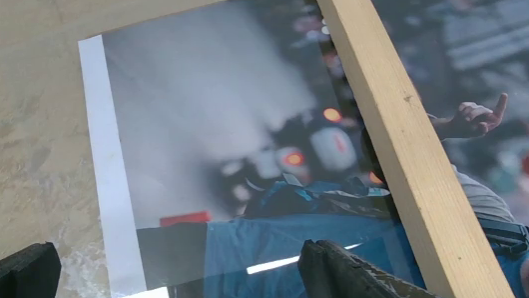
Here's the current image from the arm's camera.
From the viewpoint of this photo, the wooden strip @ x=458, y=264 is 0.16 metres away.
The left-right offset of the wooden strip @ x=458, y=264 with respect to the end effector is 0.10 metres right.
